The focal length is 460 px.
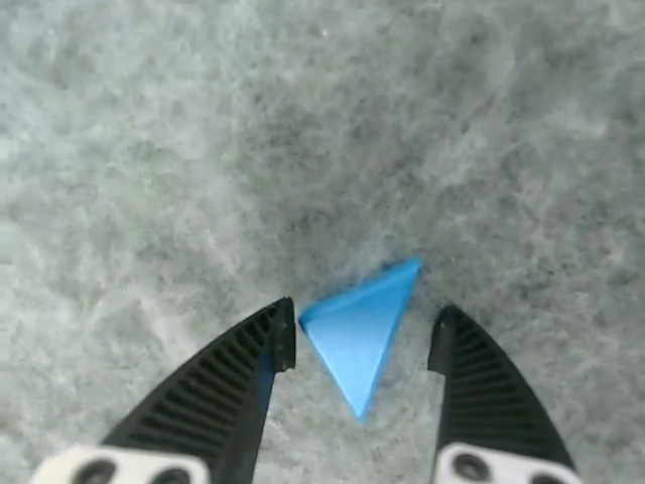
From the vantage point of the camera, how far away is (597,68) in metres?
0.10

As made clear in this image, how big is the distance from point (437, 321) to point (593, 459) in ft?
0.19

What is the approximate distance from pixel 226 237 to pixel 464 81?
7.6 cm

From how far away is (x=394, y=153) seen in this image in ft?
0.38

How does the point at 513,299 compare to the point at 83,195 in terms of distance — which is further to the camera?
the point at 83,195

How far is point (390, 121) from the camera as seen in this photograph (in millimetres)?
115

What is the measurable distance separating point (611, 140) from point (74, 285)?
15.7 cm

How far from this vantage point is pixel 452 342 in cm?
10.7

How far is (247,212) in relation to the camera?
0.425 ft

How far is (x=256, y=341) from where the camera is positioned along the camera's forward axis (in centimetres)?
10.9

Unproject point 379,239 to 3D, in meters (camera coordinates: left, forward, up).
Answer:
(-0.016, 0.123, -0.001)

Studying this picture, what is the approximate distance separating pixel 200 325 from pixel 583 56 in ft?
0.41

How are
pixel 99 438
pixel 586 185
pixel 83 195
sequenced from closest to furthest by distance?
1. pixel 586 185
2. pixel 83 195
3. pixel 99 438

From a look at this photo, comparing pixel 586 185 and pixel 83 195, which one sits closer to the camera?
pixel 586 185

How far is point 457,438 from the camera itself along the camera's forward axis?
8.2cm

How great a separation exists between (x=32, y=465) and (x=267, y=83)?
16.7 cm

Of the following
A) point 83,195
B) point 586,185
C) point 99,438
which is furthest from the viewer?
point 99,438

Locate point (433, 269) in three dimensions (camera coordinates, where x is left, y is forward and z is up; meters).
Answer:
(-0.031, 0.122, -0.009)

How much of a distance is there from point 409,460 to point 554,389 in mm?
46

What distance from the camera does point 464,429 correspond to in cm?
8.4

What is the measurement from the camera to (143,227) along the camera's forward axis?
13.8cm

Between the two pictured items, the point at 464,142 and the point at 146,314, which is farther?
the point at 146,314

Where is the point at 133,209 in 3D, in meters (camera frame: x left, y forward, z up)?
(0.055, 0.137, 0.008)
